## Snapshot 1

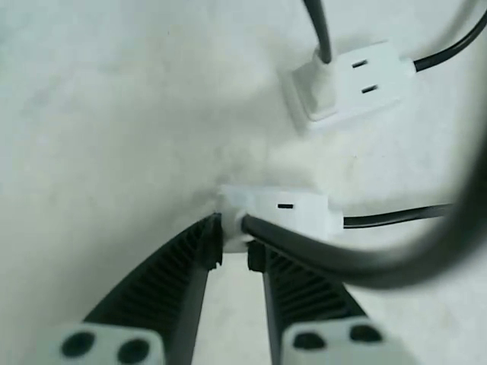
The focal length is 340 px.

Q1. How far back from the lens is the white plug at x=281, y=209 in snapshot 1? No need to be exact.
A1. The distance between the lens and the white plug at x=281, y=209 in snapshot 1 is 144 millimeters.

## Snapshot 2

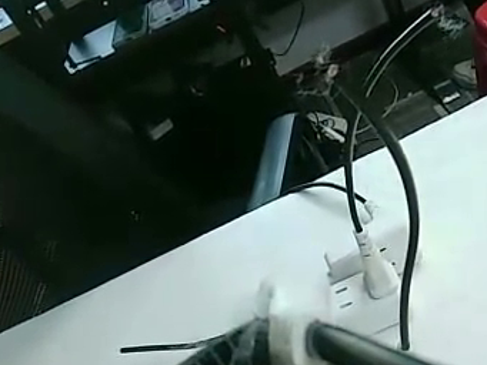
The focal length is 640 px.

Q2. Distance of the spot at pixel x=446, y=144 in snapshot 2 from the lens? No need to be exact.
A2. The spot at pixel x=446, y=144 in snapshot 2 is at a depth of 421 millimeters.

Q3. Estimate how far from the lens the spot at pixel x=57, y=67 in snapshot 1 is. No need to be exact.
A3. The spot at pixel x=57, y=67 in snapshot 1 is at a depth of 174 millimeters.

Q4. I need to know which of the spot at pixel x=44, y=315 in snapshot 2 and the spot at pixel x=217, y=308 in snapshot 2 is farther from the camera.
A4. Of the spot at pixel x=44, y=315 in snapshot 2 and the spot at pixel x=217, y=308 in snapshot 2, the one farther from the camera is the spot at pixel x=44, y=315 in snapshot 2.

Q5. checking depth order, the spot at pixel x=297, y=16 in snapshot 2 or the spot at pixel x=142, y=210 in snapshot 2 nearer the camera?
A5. In the comparison between the spot at pixel x=297, y=16 in snapshot 2 and the spot at pixel x=142, y=210 in snapshot 2, the closer to the camera is the spot at pixel x=142, y=210 in snapshot 2.

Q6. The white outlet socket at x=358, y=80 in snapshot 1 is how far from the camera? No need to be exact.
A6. The white outlet socket at x=358, y=80 in snapshot 1 sits 155 millimeters from the camera.

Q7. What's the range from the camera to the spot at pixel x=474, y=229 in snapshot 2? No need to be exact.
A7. The spot at pixel x=474, y=229 in snapshot 2 is at a depth of 351 millimeters.

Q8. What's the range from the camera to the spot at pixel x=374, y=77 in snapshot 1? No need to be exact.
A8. By my estimate, the spot at pixel x=374, y=77 in snapshot 1 is 155 millimeters from the camera.

